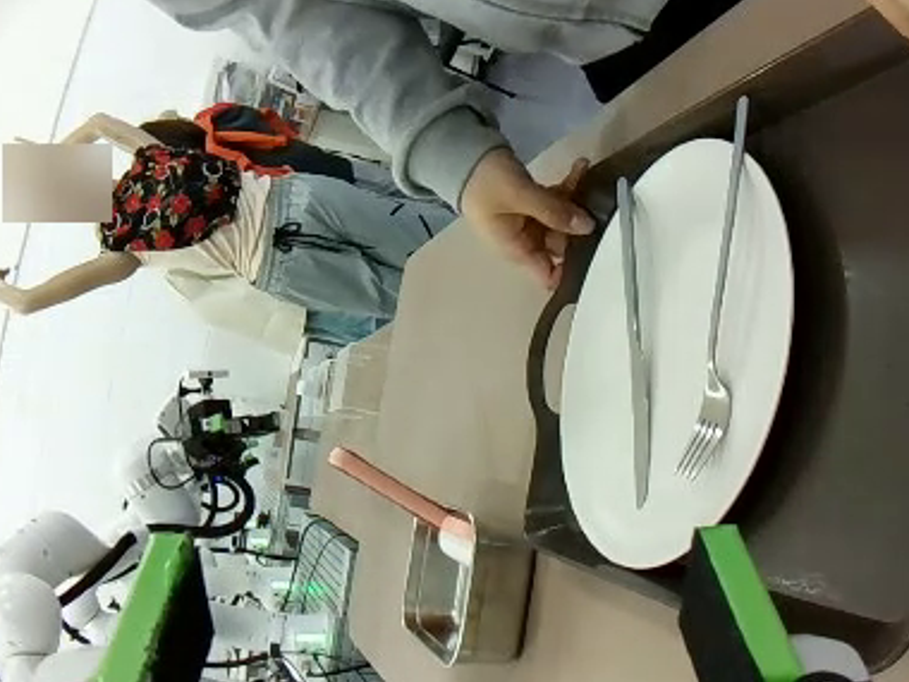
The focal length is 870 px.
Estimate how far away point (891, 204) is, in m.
0.362
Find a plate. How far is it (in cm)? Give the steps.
Pixel: (682, 195)
Endpoints: (640, 569), (714, 140)
Size in the image = sqrt((714 - 640)^2 + (569 - 140)^2) = 435 px
Real size ≈ 25.4 cm
Depth = focal length * real size / size in the image = 870 * 25.4 / 435 = 50.8 cm
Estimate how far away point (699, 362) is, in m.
0.476
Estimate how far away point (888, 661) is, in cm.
29.1
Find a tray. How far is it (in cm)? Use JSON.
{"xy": [862, 137], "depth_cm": 38.9}
